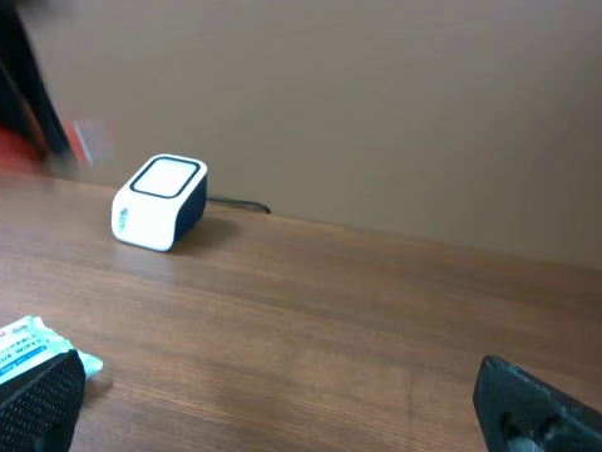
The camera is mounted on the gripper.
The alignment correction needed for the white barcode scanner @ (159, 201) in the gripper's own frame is 15 cm left and 11 cm down.
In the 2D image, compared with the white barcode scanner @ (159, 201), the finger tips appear lower.
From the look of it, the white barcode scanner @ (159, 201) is 49 cm from the camera.
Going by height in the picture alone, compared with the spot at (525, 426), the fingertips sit higher.
